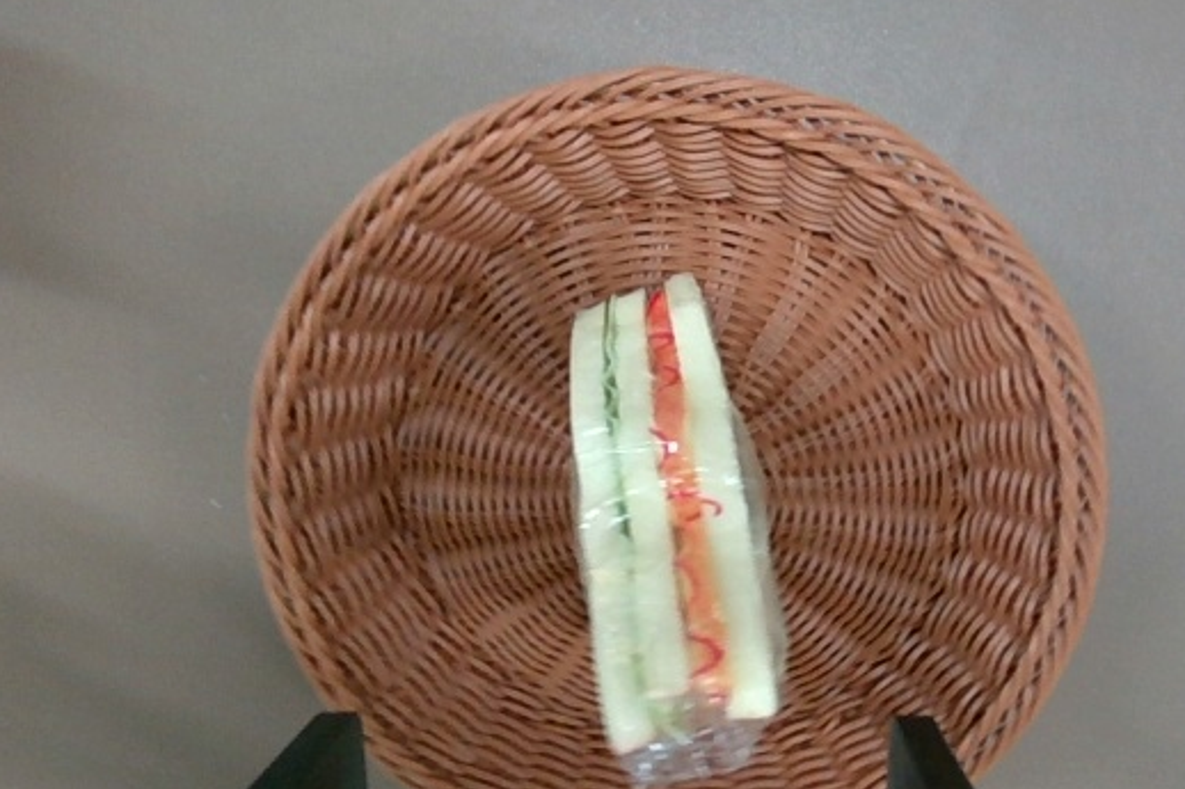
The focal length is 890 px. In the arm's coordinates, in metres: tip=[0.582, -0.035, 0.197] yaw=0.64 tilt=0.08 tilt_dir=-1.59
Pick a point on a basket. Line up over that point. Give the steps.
Basket: pixel (419, 341)
Going straight down, the gripper lands at: (670, 557)
Gap right in the image ≈ -0.100 m
Gap up in the image ≈ 0.050 m
Image right, in the arm's axes = (cos(yaw), sin(yaw)) = (cos(0.64), sin(0.64)) = (0.802, 0.597)
Image up, in the arm's axes = (-sin(yaw), cos(yaw)) = (-0.597, 0.802)
Move = gap right · image right + gap up · image up = -0.100 · (0.802, 0.597) + 0.050 · (-0.597, 0.802) = (-0.110, -0.020) m
Goal = tip + move = (0.582, -0.035) + (-0.110, -0.020) = (0.472, -0.055) m
Length of the move = √((-0.110)² + (-0.020)²) = 0.112 m
Lined up before the move (within 0.02 m)? 0.112 ≥ 0.02, so no
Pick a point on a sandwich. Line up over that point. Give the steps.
Sandwich: pixel (673, 527)
Going straight down, the gripper lands at: (670, 557)
Gap right in the image ≈ 0.000 m
Gap up in the image ≈ 0.007 m
Image right, in the arm's axes = (cos(yaw), sin(yaw)) = (cos(0.64), sin(0.64)) = (0.802, 0.597)
Image up, in the arm's axes = (-sin(yaw), cos(yaw)) = (-0.597, 0.802)
Move = gap right · image right + gap up · image up = 0.000 · (0.802, 0.597) + 0.007 · (-0.597, 0.802) = (-0.004, 0.006) m
Goal = tip + move = (0.582, -0.035) + (-0.004, 0.006) = (0.578, -0.029) m
Length of the move = √((-0.004)² + 0.006²) = 0.007 m
Lined up before the move (within 0.02 m)? 0.007 < 0.02, so yes
